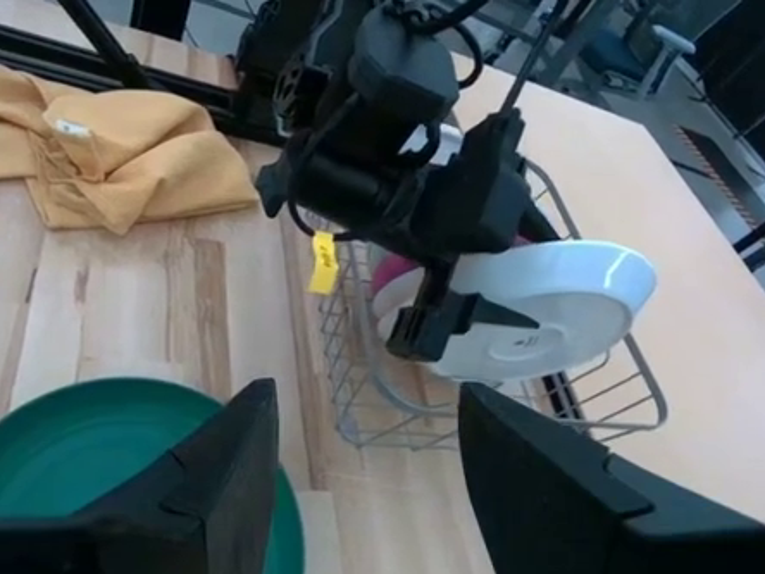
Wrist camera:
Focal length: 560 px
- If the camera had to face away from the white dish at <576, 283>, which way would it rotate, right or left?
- Left
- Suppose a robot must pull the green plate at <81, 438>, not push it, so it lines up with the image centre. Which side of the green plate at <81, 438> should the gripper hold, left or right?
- Right
